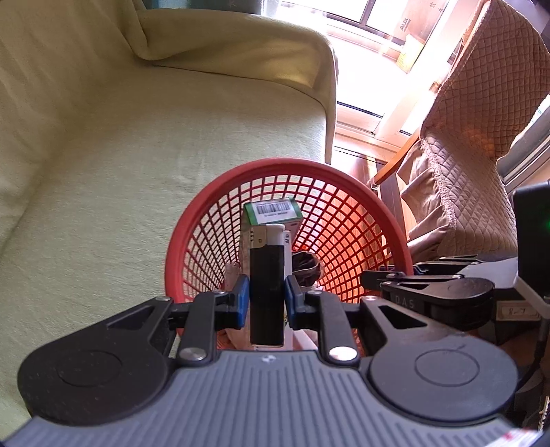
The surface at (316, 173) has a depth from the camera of 24.6 centimetres.
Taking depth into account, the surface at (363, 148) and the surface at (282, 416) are 131.9 centimetres apart.
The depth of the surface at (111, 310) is 29.8 centimetres.
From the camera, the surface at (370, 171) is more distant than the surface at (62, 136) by 74.0 centimetres.
